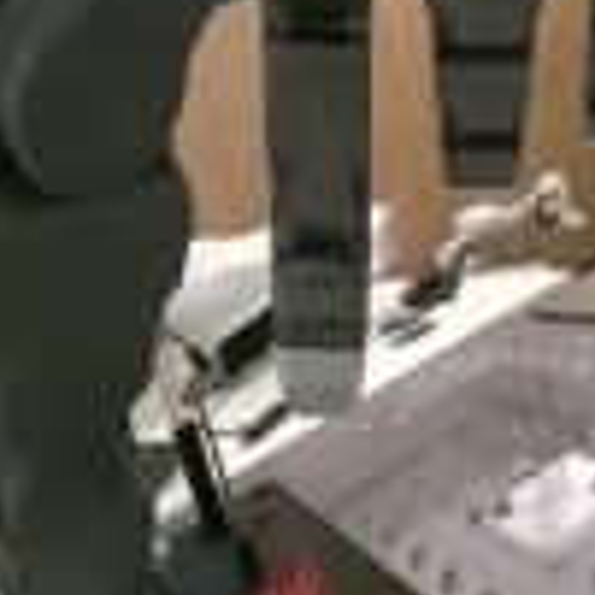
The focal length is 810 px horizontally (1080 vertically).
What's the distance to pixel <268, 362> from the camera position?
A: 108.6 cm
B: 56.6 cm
A: 108.6 cm
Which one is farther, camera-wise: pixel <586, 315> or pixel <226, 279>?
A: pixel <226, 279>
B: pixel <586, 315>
A: pixel <226, 279>
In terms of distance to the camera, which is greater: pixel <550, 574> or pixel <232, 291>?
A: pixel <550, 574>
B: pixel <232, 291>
B: pixel <232, 291>
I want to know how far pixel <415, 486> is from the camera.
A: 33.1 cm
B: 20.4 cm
A: 33.1 cm
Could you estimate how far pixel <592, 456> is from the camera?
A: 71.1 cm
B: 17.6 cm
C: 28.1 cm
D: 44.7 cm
C: 28.1 cm
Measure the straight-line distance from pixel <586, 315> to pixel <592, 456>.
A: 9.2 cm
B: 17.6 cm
B: 17.6 cm
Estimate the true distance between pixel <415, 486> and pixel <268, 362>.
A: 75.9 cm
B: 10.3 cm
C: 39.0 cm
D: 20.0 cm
A: 75.9 cm
